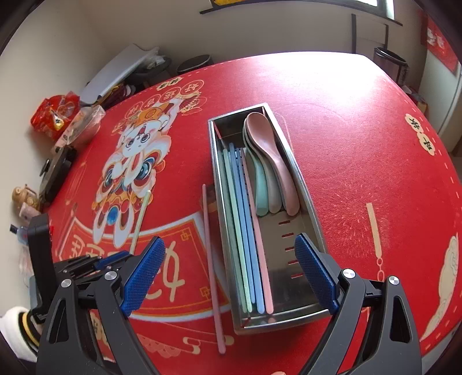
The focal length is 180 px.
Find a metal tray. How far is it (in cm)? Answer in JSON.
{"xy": [296, 303], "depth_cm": 15.2}
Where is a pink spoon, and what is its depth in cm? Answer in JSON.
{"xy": [259, 128], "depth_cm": 23.0}
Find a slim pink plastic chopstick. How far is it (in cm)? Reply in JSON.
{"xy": [263, 270], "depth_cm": 17.6}
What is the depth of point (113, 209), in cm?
29.4
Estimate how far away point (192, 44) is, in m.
0.90
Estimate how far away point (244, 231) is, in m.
0.20
